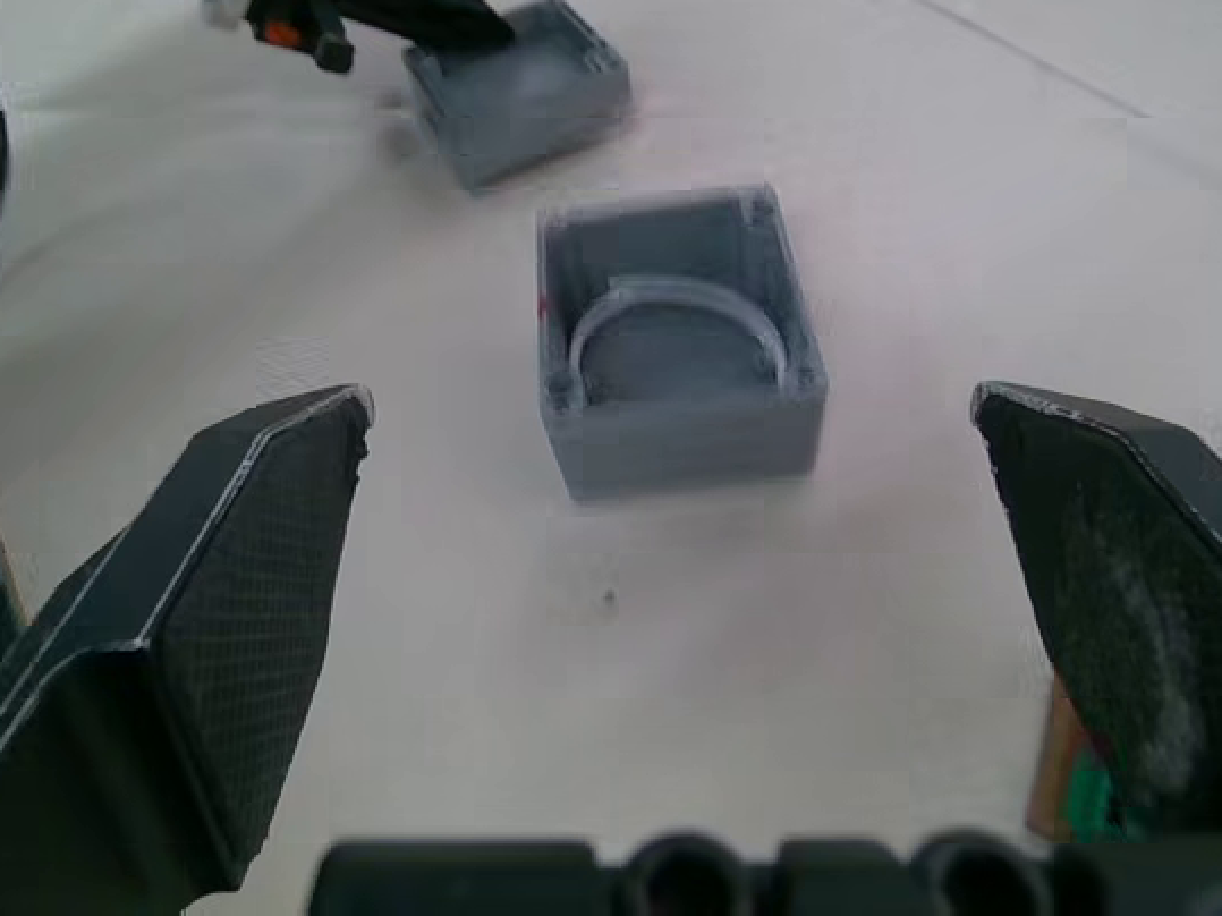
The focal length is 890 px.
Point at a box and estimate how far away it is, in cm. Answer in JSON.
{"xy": [672, 304], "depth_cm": 28.2}
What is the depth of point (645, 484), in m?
0.250
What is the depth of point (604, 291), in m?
0.278
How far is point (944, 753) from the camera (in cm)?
20.1
